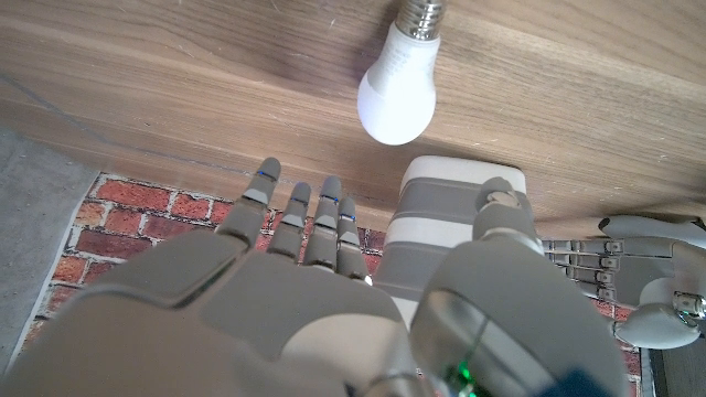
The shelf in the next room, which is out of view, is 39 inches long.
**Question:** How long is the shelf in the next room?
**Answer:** 39 inches

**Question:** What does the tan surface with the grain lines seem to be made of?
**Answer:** Wood or wood-look laminate

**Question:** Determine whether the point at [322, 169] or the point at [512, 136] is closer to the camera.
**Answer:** the point at [512, 136]

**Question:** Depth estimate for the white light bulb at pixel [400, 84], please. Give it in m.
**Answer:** approximately 0.158 m

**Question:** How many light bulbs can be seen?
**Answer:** There is one light bulb.

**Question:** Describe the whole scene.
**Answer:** A grey robotic hand reaches out over a surface with a wood grain, where a white bulb and a grey and white striped object can be seen. Another robotic hand is at the right. There is a red brick pattern behind the fingers and a plain grey area on the left.

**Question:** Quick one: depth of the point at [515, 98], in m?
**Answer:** approximately 0.206 m

